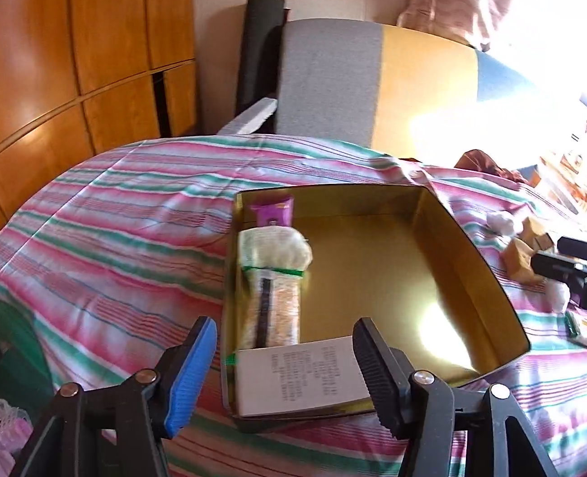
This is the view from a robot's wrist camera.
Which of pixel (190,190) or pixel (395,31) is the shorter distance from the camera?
Pixel (190,190)
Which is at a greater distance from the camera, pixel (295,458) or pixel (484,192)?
Pixel (484,192)
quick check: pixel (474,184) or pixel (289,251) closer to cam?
Pixel (289,251)
